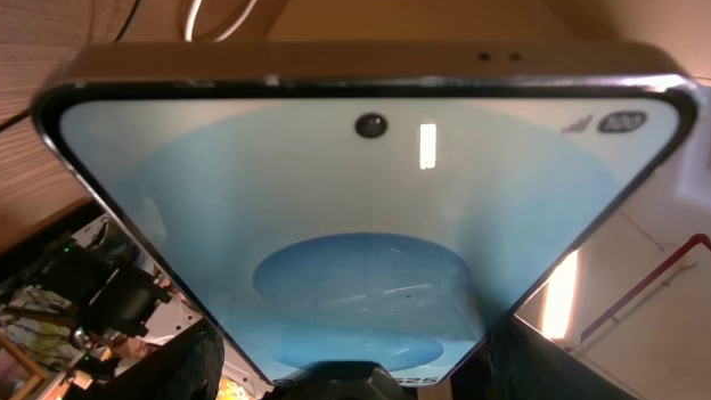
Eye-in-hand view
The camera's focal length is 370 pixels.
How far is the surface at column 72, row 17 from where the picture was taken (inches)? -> 10.7 inches
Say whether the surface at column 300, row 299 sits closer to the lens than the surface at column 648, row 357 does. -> yes
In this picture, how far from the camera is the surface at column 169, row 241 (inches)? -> 2.5 inches
